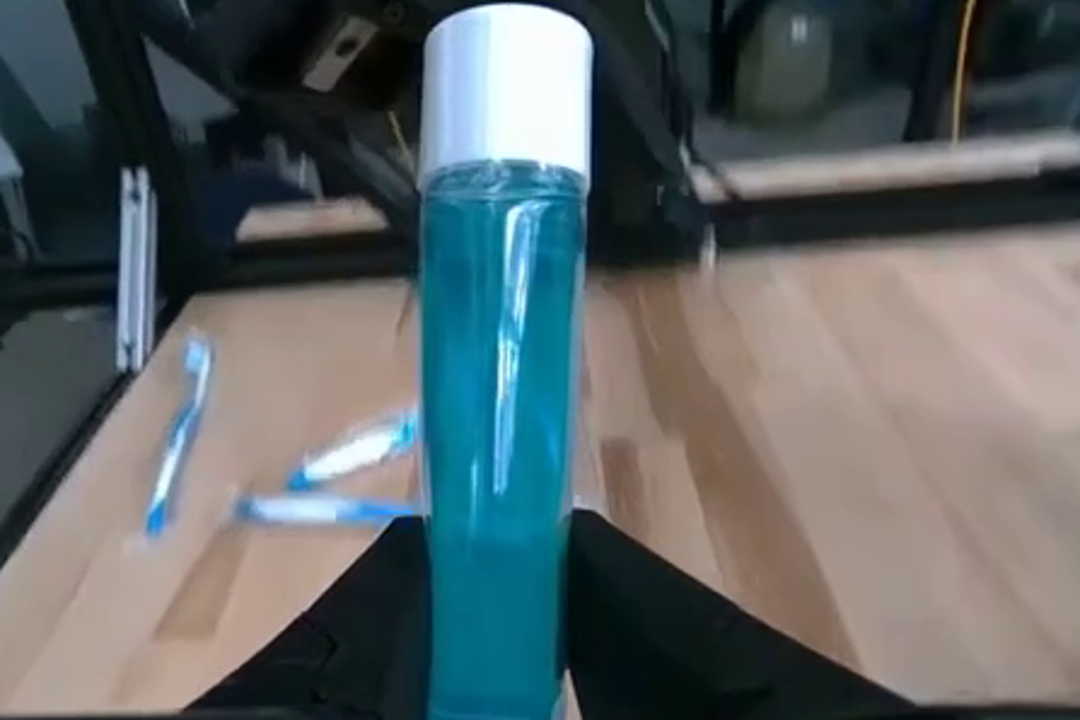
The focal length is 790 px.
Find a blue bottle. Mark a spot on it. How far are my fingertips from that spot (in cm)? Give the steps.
Where the fingertips would meet: at (505, 541), depth ≈ 10.9 cm
Blue bottle: at (506, 54), depth ≈ 9.4 cm
Forward = object depth − fingertip depth = 9.4 − 10.9 = -1.5 cm
Right of the fingertips ≈ -0.1 cm
Down from the fingertips ≈ -6.1 cm
Total distance = √(forward² + right² + down²) = √((-1.5)² + (-0.1)² + (-6.1)²) = 6.3 cm
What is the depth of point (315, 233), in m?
0.695
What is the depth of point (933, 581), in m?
0.327
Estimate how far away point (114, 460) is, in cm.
47.6
